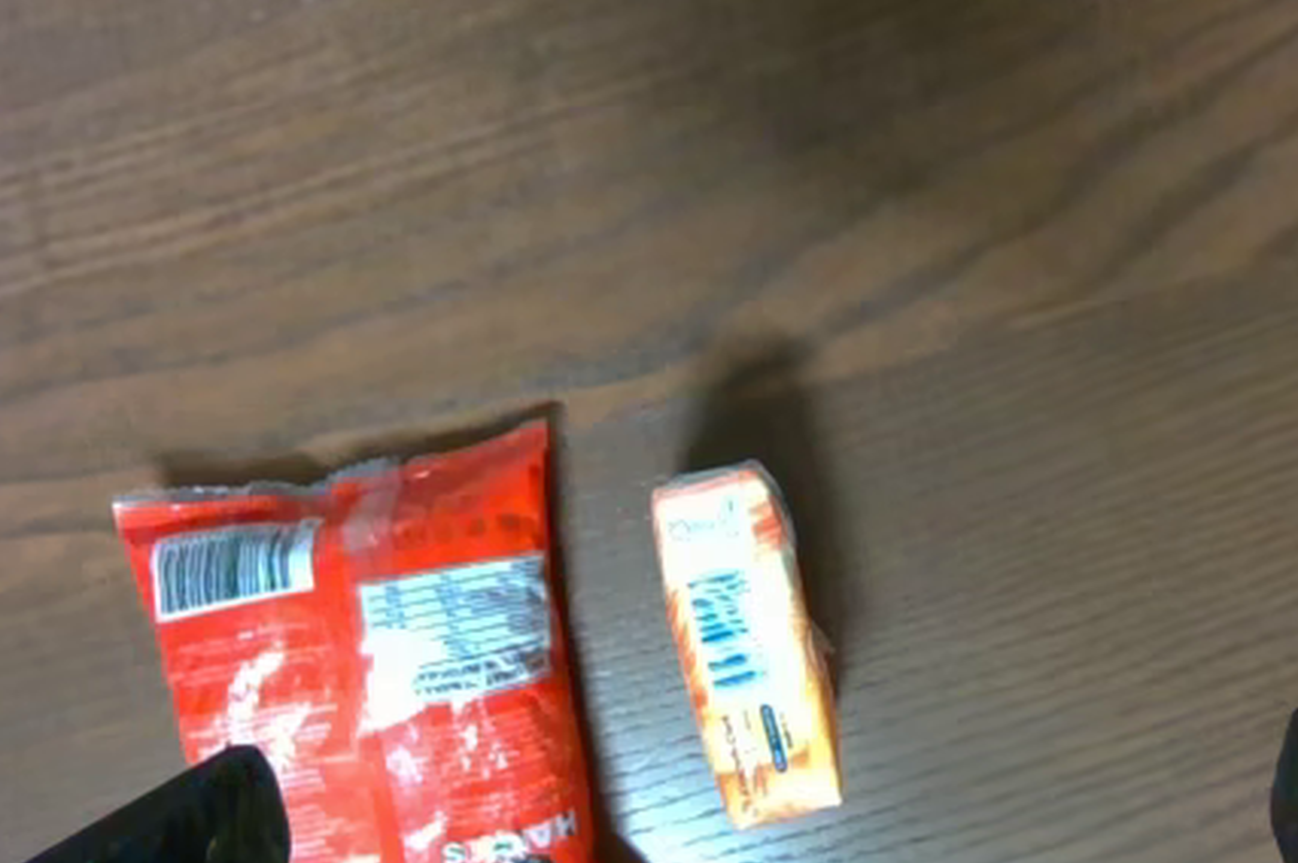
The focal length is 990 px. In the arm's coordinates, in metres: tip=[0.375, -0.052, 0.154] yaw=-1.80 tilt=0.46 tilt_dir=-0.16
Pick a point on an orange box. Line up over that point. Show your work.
Orange box: pixel (724, 545)
Where the gripper would land: (775, 637)
Error right in the picture ≈ -0.010 m
Error up in the picture ≈ 0.019 m
Picture right, in the arm's axes = (cos(yaw), sin(yaw)) = (cos(-1.80), sin(-1.80)) = (-0.227, -0.974)
Picture up, in the arm's axes = (-sin(yaw), cos(yaw)) = (0.974, -0.227)
Move = error right · picture right + error up · picture up = -0.010 · (-0.227, -0.974) + 0.019 · (0.974, -0.227) = (0.021, 0.005) m
New position = tip + move = (0.375, -0.052) + (0.021, 0.005) = (0.396, -0.047) m
Length of the move = √(0.021² + 0.005²) = 0.022 m
Lined up to begin with (within 0.02 m)? 0.022 ≥ 0.02, so no
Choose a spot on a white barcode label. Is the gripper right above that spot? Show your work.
White barcode label: pixel (226, 566)
Where the gripper would land: (775, 637)
Error right in the picture ≈ -0.131 m
Error up in the picture ≈ 0.012 m
Picture right, in the arm's axes = (cos(yaw), sin(yaw)) = (cos(-1.80), sin(-1.80)) = (-0.227, -0.974)
Picture up, in the arm's axes = (-sin(yaw), cos(yaw)) = (0.974, -0.227)
Move = error right · picture right + error up · picture up = -0.131 · (-0.227, -0.974) + 0.012 · (0.974, -0.227) = (0.041, 0.125) m
New position = tip + move = (0.375, -0.052) + (0.041, 0.125) = (0.416, 0.073) m
Length of the move = √(0.041² + 0.125²) = 0.132 m
Lined up (within 0.02 m)? 0.132 ≥ 0.02, so no
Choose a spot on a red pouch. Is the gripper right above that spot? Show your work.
Red pouch: pixel (348, 597)
Where the gripper would land: (775, 637)
Error right in the picture ≈ -0.101 m
Error up in the picture ≈ 0.005 m
Picture right, in the arm's axes = (cos(yaw), sin(yaw)) = (cos(-1.80), sin(-1.80)) = (-0.227, -0.974)
Picture up, in the arm's axes = (-sin(yaw), cos(yaw)) = (0.974, -0.227)
Move = error right · picture right + error up · picture up = -0.101 · (-0.227, -0.974) + 0.005 · (0.974, -0.227) = (0.028, 0.097) m
New position = tip + move = (0.375, -0.052) + (0.028, 0.097) = (0.403, 0.045) m
Length of the move = √(0.028² + 0.097²) = 0.101 m
Lined up (within 0.02 m)? 0.101 ≥ 0.02, so no
